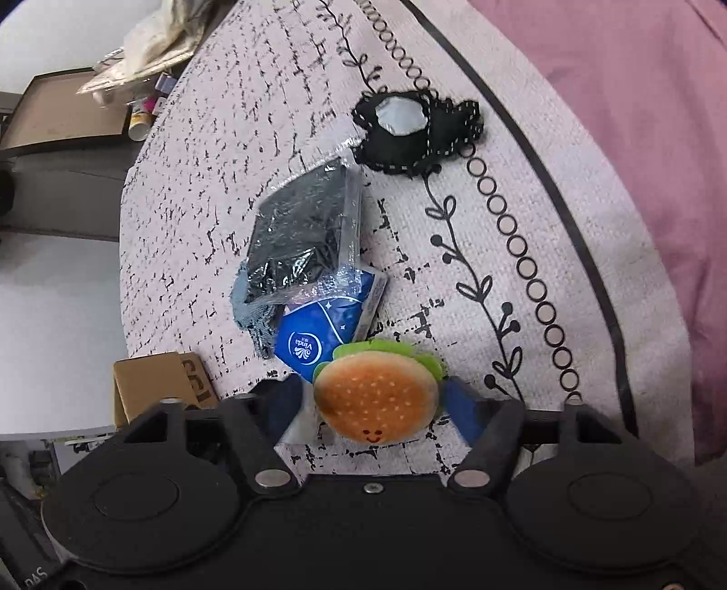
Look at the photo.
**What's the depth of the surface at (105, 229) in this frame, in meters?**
The surface at (105, 229) lies at roughly 1.237 m from the camera.

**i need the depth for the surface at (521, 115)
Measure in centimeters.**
The surface at (521, 115) lies at roughly 14.0 cm from the camera.

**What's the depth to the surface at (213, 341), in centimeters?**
The distance from the camera to the surface at (213, 341) is 28.8 cm.

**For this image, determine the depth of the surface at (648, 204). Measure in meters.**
Seen from the camera, the surface at (648, 204) lies at a depth of 0.105 m.

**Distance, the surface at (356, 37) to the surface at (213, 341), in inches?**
The surface at (213, 341) lies at a distance from the surface at (356, 37) of about 11.0 in.

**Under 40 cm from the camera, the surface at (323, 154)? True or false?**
True

